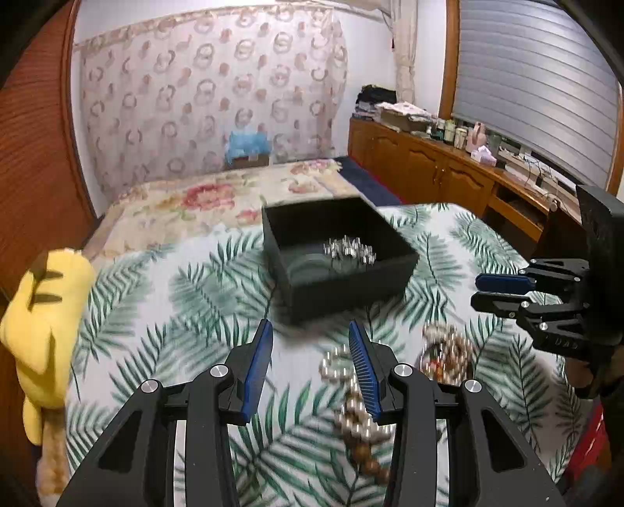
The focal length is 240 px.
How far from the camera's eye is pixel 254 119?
1717 millimetres

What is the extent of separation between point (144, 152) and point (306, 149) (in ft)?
4.73

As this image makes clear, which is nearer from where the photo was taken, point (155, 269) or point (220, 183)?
point (155, 269)

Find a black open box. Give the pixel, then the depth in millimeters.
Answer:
[343,291], 206 millimeters

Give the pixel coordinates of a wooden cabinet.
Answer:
(437, 172)

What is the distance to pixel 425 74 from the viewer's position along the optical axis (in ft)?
4.65

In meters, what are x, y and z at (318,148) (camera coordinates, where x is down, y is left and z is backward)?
(-1.087, -0.063, -2.044)

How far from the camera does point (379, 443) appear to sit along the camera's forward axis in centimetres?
13.7

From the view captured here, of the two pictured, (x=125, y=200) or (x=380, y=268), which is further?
(x=125, y=200)

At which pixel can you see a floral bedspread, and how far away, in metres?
(218, 203), 0.984 metres

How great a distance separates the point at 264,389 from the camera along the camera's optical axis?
0.555ft

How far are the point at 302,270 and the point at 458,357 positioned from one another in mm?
186

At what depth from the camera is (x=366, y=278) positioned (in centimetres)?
20.4

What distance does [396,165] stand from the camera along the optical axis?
1.66m

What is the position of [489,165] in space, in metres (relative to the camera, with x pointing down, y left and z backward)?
(-0.607, -1.082, -1.073)

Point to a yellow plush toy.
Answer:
(43, 324)

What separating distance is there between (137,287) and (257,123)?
1.97 m

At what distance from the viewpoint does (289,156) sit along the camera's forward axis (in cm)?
201.1

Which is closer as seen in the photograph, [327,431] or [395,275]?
[327,431]

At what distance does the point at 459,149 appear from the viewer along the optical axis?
1.32m

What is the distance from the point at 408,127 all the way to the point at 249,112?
1.28 meters
